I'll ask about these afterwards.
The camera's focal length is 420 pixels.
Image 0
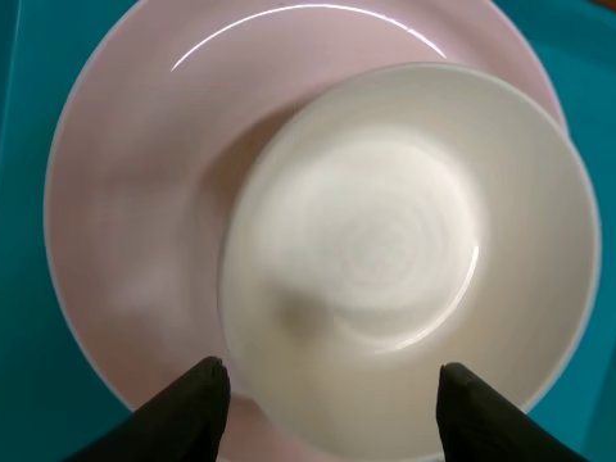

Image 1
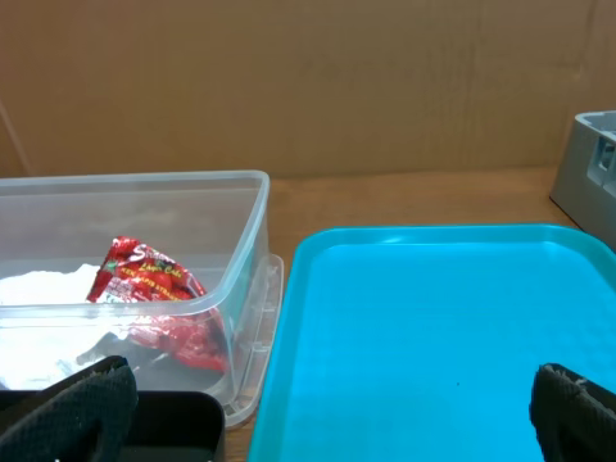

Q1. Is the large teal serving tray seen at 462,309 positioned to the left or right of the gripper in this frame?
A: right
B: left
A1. A

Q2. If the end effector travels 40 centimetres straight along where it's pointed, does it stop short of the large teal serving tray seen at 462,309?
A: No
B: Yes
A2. A

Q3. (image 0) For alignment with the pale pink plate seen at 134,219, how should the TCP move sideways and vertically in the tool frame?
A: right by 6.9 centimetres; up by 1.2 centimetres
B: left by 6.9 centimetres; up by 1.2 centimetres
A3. B

